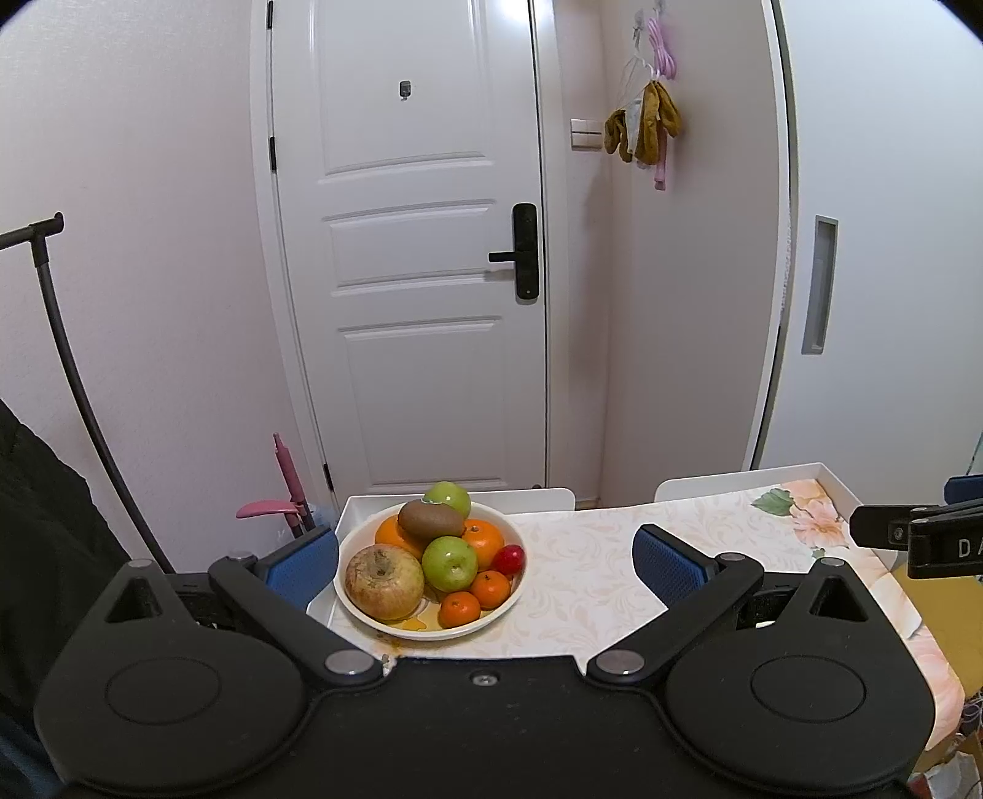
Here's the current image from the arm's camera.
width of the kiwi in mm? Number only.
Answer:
36
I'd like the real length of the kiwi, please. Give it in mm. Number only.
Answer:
62
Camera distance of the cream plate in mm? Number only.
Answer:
404
